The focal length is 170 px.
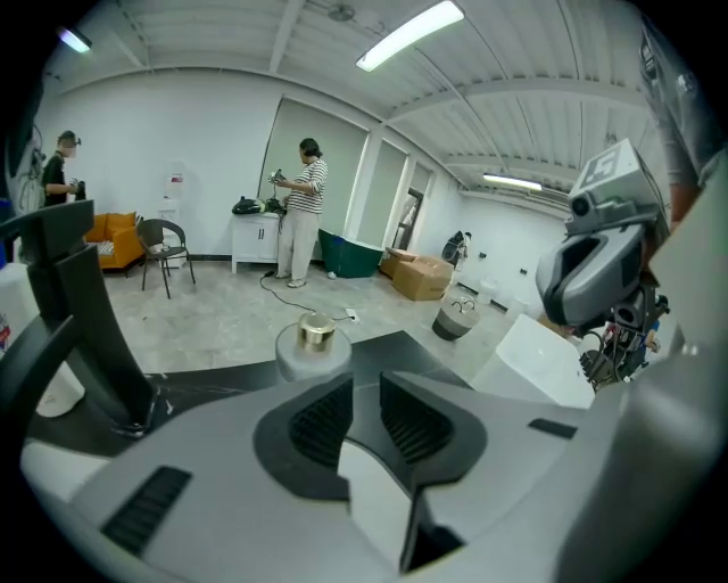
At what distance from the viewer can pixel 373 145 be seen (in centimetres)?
245.6

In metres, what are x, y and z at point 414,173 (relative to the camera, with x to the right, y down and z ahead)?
(1.103, -2.584, 3.270)

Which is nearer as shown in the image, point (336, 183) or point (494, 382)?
point (494, 382)

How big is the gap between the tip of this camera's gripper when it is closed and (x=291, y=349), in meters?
0.074

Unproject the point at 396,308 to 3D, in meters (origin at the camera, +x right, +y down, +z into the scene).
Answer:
(0.415, 0.228, 2.199)

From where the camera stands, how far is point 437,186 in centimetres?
355.2

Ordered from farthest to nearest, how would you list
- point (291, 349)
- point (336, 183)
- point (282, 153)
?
point (336, 183) → point (282, 153) → point (291, 349)

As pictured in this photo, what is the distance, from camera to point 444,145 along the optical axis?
258.7cm

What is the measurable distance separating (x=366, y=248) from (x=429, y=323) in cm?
144.3

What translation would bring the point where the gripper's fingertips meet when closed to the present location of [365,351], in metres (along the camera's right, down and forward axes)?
(-0.006, 0.044, 0.155)

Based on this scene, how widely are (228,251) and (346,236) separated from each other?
1.978m

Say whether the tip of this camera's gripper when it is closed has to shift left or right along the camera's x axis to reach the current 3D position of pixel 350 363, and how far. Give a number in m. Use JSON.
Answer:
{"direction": "left", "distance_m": 0.028}

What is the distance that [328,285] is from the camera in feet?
7.508

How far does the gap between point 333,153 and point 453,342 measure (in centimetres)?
323.9

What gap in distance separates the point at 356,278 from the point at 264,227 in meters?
1.563

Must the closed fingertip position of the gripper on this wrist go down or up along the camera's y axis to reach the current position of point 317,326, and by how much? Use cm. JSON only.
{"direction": "up", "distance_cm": 2.4}

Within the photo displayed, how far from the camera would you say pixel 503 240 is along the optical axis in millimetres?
3491

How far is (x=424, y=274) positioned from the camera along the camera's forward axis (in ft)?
7.848

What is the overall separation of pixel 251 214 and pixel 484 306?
4.485 metres

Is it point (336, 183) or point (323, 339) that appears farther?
point (336, 183)

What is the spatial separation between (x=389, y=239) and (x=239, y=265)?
114.21 inches

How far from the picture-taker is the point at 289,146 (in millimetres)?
1949

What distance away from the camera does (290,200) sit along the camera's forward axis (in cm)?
163.0

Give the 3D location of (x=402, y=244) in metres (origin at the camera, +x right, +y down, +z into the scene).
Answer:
(0.955, -1.183, 4.221)

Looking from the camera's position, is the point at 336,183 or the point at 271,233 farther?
the point at 336,183

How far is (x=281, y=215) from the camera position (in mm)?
1846

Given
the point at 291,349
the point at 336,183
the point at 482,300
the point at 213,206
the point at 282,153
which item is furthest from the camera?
the point at 482,300
